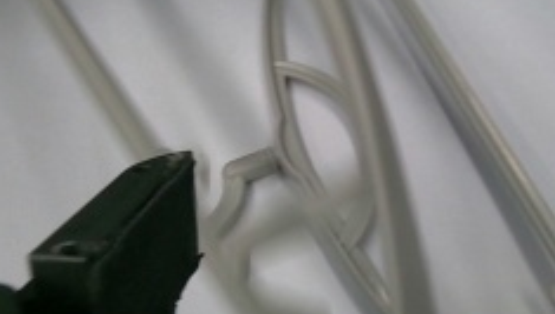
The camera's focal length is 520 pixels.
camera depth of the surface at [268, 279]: 243 mm.
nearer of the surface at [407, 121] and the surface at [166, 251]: The surface at [166, 251].
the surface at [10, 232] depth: 282 mm.
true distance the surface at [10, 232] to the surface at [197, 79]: 127 mm.
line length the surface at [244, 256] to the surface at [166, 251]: 170 mm.
